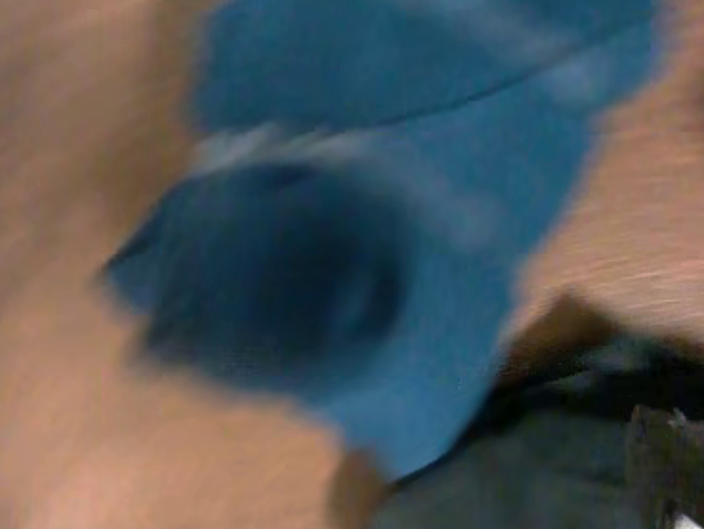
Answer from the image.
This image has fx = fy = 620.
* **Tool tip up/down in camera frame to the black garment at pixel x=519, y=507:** Down.
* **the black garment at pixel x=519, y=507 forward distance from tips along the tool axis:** 70 mm.
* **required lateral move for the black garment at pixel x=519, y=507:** Right.
